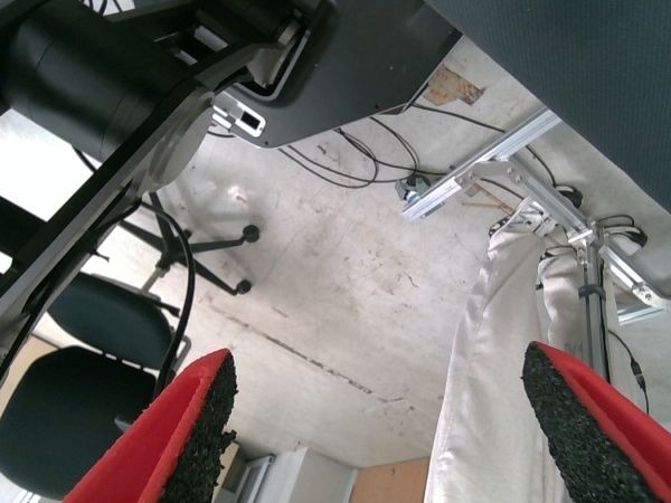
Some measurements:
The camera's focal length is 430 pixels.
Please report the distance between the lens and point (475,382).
75.2 cm, roughly.
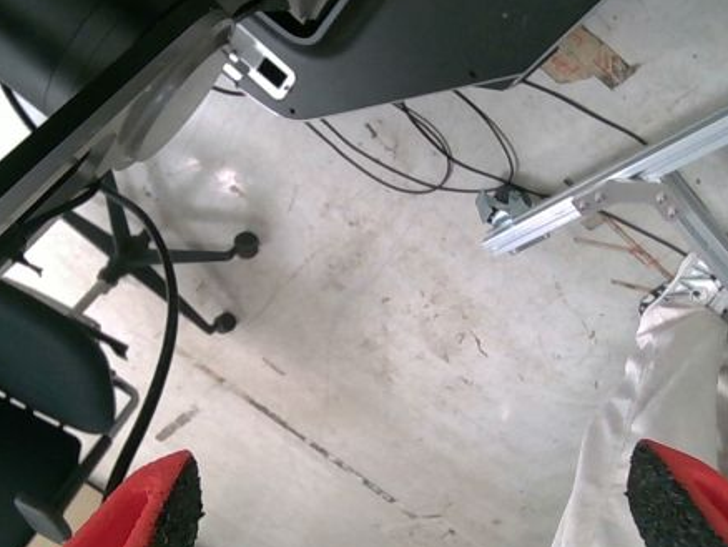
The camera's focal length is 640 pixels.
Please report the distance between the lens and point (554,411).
174.1 cm, roughly.
